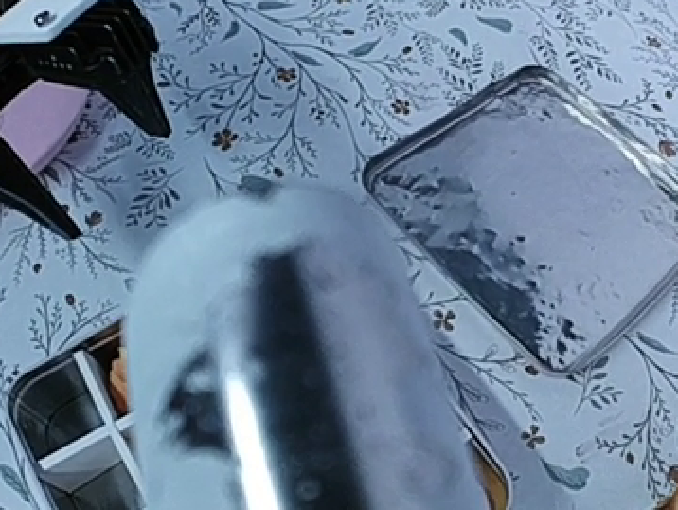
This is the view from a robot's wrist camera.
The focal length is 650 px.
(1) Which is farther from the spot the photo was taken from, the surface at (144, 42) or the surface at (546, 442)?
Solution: surface at (546, 442)
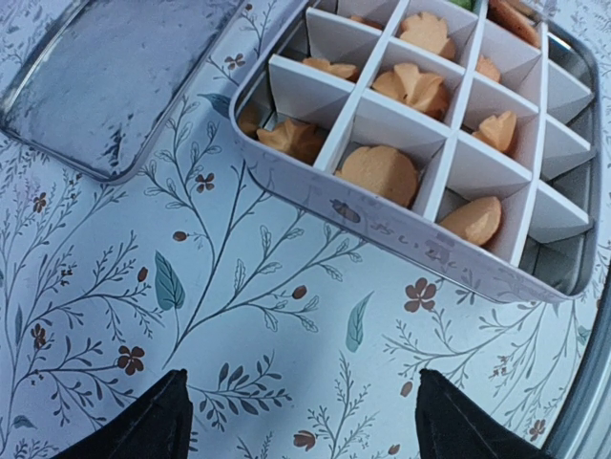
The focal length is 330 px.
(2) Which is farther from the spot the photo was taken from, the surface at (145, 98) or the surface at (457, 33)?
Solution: surface at (145, 98)
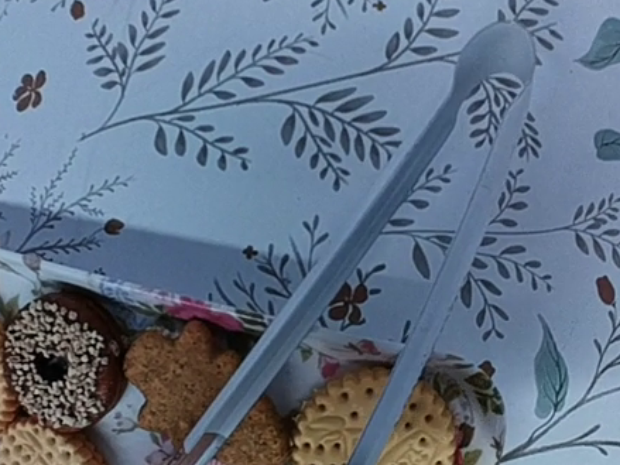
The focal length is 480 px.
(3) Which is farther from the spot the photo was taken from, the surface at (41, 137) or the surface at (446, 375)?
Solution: surface at (41, 137)
